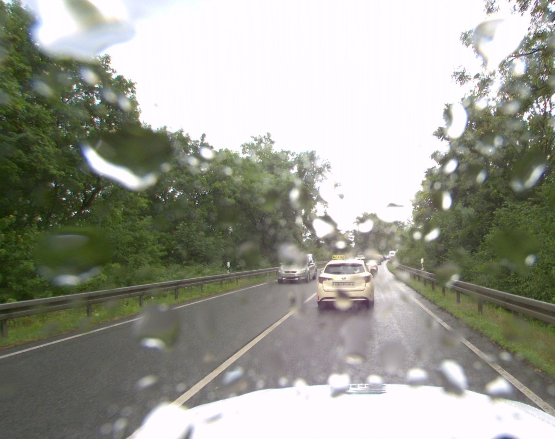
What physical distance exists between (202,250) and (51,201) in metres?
7.40

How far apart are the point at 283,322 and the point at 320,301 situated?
6.34 feet

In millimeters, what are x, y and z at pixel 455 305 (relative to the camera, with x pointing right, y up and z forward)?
(5142, -2421, 8859)

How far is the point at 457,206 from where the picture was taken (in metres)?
17.9

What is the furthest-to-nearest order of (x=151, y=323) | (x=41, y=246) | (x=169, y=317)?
(x=41, y=246)
(x=169, y=317)
(x=151, y=323)

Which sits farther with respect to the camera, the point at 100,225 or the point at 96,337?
the point at 100,225

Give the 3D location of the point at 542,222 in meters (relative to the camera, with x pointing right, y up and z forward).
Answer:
(7.82, -0.02, 8.74)

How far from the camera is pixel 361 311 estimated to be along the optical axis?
9.04 m

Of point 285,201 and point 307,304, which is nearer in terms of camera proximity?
point 307,304

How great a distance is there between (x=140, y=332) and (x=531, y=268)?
9.80m

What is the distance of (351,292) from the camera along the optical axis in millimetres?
9169

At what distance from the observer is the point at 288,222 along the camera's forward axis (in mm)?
39145

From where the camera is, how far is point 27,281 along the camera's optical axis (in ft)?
37.8

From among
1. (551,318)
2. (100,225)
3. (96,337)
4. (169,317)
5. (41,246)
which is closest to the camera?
(551,318)

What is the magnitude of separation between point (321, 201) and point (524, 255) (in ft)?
199

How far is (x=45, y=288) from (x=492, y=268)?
13750mm

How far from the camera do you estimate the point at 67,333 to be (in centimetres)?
817

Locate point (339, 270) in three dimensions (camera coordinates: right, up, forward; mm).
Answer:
(2110, -1681, 11140)

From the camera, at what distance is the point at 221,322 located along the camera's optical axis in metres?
8.54

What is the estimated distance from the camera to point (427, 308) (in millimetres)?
8986

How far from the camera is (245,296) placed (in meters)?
13.9

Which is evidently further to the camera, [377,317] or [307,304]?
[307,304]

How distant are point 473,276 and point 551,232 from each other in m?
3.78
